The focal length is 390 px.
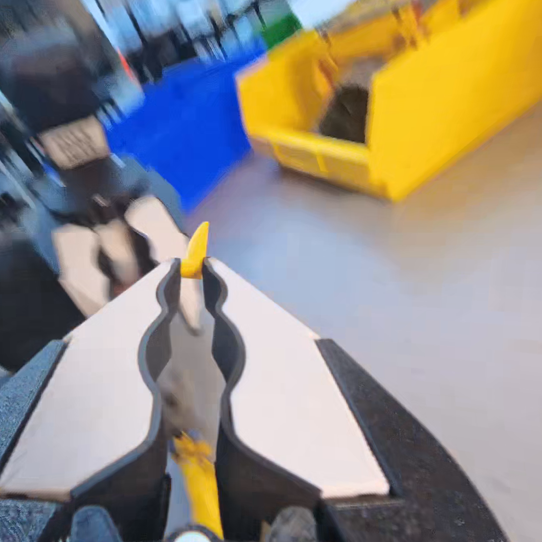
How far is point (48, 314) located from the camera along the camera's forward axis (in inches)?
14.73

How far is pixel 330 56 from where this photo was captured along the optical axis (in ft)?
1.331

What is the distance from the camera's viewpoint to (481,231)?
11.80 inches

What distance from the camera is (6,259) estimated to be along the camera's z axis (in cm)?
36.4

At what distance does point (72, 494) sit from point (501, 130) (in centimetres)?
42.2

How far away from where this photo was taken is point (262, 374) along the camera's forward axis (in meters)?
0.085

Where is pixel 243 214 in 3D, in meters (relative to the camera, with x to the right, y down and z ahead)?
(-0.036, -0.060, 0.440)

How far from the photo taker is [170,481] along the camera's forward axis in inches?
8.63

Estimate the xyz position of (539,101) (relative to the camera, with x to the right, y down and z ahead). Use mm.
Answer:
(217, -141, 398)

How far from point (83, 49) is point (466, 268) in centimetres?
26.4

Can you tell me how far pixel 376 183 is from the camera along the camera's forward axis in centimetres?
33.6

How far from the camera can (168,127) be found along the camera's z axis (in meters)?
0.440

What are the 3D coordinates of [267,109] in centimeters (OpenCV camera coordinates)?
(-1.3, -18.2, 47.4)

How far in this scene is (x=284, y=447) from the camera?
0.069 m
